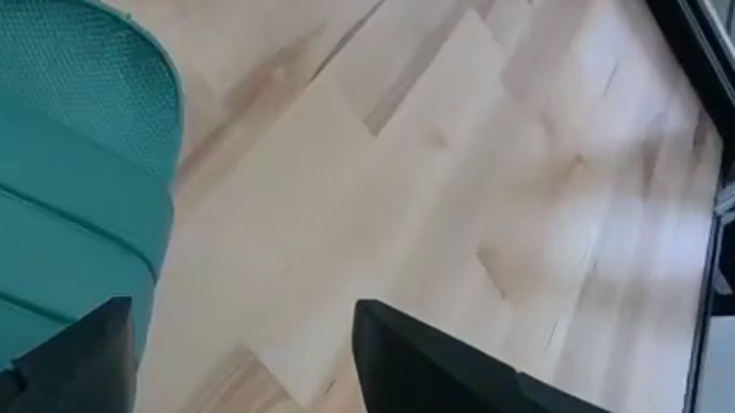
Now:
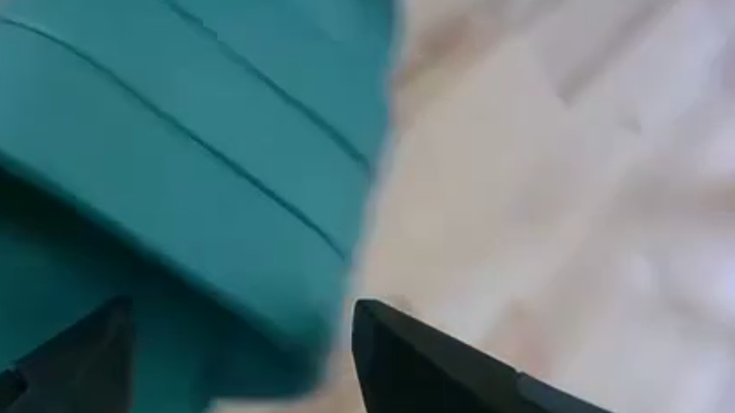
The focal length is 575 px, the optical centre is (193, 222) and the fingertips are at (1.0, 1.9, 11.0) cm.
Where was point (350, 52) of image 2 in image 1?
[130, 161]
